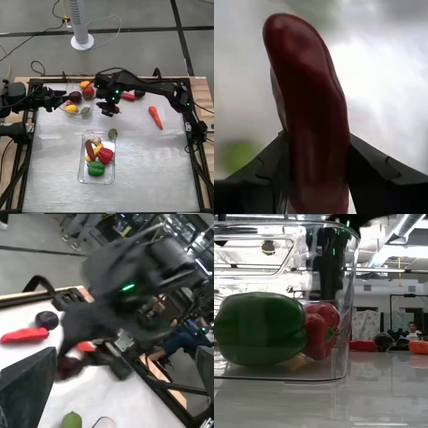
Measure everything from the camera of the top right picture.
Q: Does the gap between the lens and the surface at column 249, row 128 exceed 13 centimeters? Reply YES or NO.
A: YES
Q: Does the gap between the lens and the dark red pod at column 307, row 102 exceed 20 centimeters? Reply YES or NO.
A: NO
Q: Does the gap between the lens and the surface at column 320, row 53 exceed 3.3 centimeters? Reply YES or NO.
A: YES
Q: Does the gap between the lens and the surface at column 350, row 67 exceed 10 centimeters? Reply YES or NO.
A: YES
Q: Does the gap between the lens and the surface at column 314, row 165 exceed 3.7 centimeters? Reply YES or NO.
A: YES
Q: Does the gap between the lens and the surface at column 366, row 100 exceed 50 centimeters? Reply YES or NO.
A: NO
